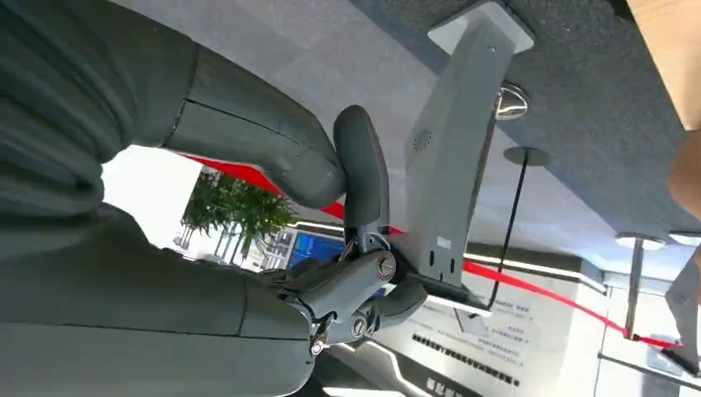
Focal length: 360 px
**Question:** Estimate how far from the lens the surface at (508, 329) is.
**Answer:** 498 centimeters.

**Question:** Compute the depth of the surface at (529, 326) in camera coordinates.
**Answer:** 482 centimeters.

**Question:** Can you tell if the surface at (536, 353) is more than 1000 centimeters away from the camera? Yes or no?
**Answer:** No.

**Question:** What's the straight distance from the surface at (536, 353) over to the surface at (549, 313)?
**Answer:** 55 centimeters.

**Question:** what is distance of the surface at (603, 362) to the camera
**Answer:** 502 centimeters.

